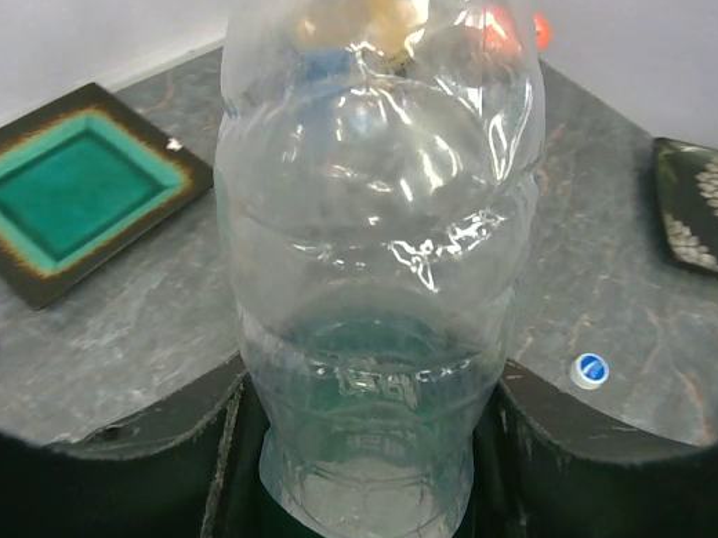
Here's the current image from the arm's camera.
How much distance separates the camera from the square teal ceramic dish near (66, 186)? Around 53.8 centimetres.
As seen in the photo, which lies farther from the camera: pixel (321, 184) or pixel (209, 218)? Pixel (209, 218).
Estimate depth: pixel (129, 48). Maybe 64.3 centimetres.
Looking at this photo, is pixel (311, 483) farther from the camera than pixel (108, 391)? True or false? False
